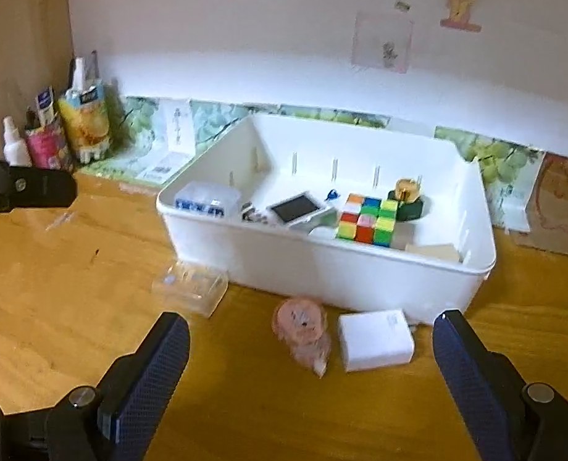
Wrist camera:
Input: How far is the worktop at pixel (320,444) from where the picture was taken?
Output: 249 millimeters
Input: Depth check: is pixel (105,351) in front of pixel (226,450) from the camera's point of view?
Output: no
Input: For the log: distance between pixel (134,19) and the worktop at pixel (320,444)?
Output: 620 millimeters
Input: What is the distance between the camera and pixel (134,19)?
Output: 511 millimeters
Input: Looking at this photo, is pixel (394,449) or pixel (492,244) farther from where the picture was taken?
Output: pixel (492,244)
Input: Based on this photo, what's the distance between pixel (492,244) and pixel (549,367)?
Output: 139 millimeters
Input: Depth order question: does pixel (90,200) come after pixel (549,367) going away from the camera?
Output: yes
